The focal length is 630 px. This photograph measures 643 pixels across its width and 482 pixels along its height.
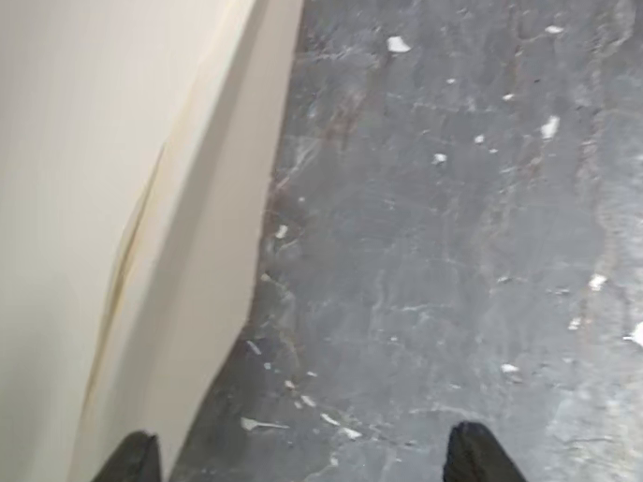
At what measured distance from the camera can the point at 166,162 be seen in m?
0.17

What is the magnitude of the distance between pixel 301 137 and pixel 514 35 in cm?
6.7

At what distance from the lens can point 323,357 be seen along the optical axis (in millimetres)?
175

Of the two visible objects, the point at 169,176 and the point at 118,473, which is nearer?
the point at 118,473

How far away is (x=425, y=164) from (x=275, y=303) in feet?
0.18

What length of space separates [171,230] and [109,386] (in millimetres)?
41

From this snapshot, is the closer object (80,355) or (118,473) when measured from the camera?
(118,473)

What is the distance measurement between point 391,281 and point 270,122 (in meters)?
0.05

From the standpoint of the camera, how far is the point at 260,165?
0.574 ft

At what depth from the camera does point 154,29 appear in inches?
6.90

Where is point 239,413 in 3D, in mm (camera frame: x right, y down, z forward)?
(-22, 40, 175)

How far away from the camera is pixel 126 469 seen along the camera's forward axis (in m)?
0.09

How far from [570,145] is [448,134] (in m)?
0.03

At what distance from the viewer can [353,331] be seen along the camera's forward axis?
17.5 centimetres

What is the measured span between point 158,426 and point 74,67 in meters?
0.10

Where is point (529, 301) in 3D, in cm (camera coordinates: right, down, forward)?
(5.5, 1.3, 17.4)

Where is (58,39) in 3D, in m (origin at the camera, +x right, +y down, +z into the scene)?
(-0.078, -0.056, 0.176)

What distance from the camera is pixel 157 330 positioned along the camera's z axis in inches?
6.89

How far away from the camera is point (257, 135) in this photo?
175 mm

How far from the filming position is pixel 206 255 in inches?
6.89
